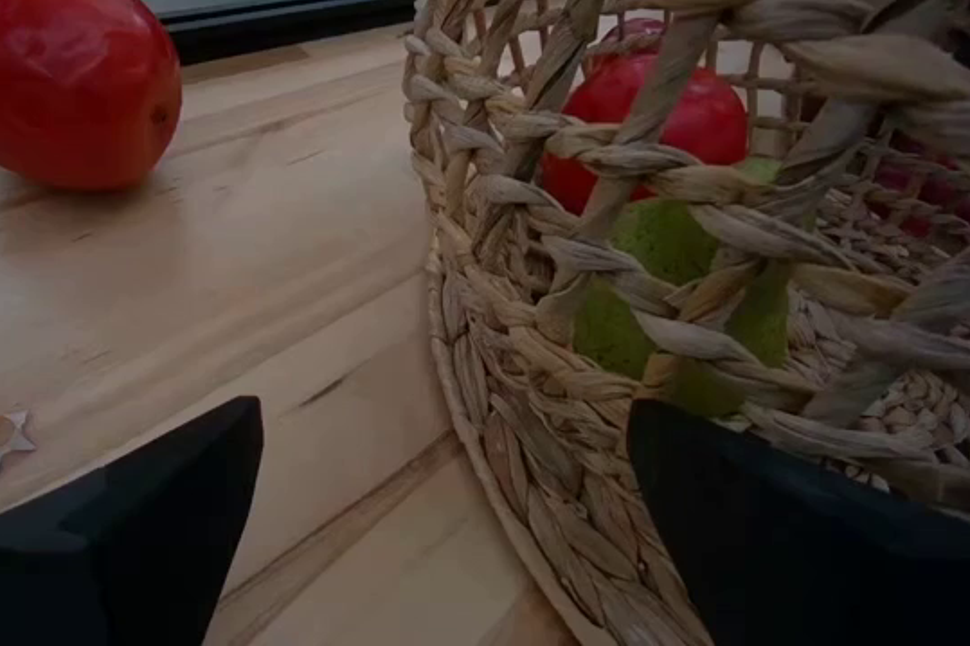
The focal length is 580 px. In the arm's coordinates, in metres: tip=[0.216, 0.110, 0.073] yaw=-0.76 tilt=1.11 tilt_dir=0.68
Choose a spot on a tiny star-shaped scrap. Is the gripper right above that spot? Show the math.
Tiny star-shaped scrap: pixel (17, 445)
Going straight down, the gripper lands at: (365, 587)
Gap right in the picture ≈ -0.111 m
Gap up in the picture ≈ 0.034 m
Picture right, in the arm's axes = (cos(yaw), sin(yaw)) = (cos(-0.76), sin(-0.76)) = (0.725, -0.689)
Picture up, in the arm's axes = (-sin(yaw), cos(yaw)) = (0.689, 0.725)
Move = gap right · picture right + gap up · picture up = -0.111 · (0.725, -0.689) + 0.034 · (0.689, 0.725) = (-0.057, 0.101) m
New position = tip + move = (0.216, 0.110) + (-0.057, 0.101) = (0.159, 0.211) m
Distance to move = √((-0.057)² + 0.101²) = 0.116 m
Lined up (within 0.02 m)? 0.116 ≥ 0.02, so no
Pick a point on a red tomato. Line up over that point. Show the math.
Red tomato: pixel (53, 67)
Going straight down, the gripper lands at: (365, 587)
Gap right in the picture ≈ -0.130 m
Gap up in the picture ≈ 0.141 m
Picture right, in the arm's axes = (cos(yaw), sin(yaw)) = (cos(-0.76), sin(-0.76)) = (0.725, -0.689)
Picture up, in the arm's axes = (-sin(yaw), cos(yaw)) = (0.689, 0.725)
Move = gap right · picture right + gap up · picture up = -0.130 · (0.725, -0.689) + 0.141 · (0.689, 0.725) = (0.003, 0.192) m
New position = tip + move = (0.216, 0.110) + (0.003, 0.192) = (0.219, 0.302) m
Distance to move = √(0.003² + 0.192²) = 0.192 m
Already lined up (within 0.02 m)? 0.192 ≥ 0.02, so no
